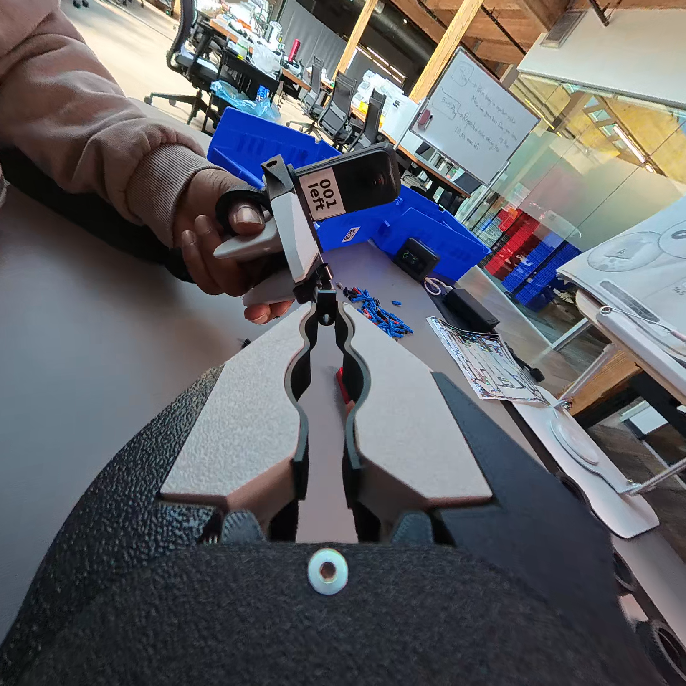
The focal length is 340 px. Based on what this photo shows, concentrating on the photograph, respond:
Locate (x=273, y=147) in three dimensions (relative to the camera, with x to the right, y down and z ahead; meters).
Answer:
(-0.120, -0.336, 0.564)

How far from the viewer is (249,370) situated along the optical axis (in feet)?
0.308

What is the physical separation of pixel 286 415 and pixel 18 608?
14.4 cm

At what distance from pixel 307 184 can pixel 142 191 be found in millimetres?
131

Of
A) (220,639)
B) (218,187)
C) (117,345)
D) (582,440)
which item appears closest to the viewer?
(220,639)

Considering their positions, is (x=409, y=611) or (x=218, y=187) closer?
(x=409, y=611)

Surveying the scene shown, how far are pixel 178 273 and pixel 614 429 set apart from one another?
3.742 meters

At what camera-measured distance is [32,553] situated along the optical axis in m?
0.137

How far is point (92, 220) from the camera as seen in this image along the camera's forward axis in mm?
281

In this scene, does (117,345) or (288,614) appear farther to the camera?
(117,345)

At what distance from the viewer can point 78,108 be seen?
248mm

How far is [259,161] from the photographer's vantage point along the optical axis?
1.815 feet

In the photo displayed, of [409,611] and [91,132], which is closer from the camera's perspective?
[409,611]

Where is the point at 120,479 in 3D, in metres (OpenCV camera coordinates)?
(-0.044, 0.027, 0.065)

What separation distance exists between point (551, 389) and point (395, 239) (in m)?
2.649

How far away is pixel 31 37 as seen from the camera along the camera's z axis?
0.783 ft

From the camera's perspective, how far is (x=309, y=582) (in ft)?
0.162

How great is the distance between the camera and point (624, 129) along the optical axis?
159.13 inches

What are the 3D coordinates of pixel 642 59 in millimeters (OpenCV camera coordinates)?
(3200, -3049, 3670)

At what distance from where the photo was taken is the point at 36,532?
141 millimetres

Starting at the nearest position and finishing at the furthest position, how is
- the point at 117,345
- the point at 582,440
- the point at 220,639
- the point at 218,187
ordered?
the point at 220,639
the point at 117,345
the point at 218,187
the point at 582,440

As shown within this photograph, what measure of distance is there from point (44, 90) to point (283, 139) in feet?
1.283

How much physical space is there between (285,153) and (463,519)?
665 millimetres
